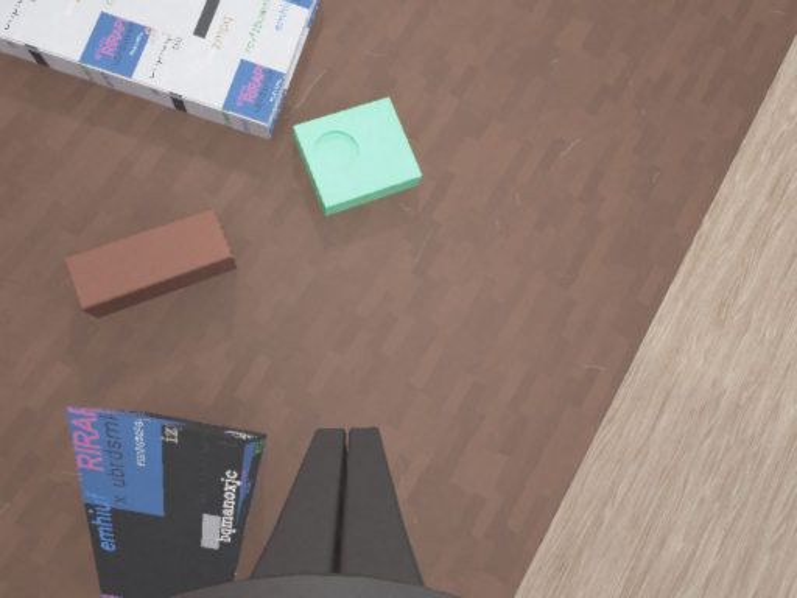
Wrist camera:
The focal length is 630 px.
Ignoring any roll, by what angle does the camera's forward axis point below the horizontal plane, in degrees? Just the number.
76
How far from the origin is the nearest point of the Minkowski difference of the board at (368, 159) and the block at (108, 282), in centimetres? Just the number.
6.1
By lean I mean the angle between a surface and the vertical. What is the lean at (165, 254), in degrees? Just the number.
90
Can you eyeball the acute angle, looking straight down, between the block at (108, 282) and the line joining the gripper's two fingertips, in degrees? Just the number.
21
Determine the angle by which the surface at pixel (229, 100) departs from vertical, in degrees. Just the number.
89
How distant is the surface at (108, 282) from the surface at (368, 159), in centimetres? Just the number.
16.6
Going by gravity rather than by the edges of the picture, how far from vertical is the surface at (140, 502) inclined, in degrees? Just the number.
37
